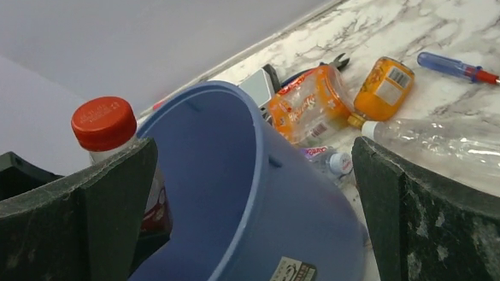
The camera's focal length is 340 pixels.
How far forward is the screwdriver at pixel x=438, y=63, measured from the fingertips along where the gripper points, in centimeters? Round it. 28 centimeters
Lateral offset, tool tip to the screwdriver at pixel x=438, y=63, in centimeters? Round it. 27 centimeters right
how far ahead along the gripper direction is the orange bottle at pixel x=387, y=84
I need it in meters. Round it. 0.25 meters
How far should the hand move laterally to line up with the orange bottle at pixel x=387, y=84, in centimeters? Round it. 19 centimeters right
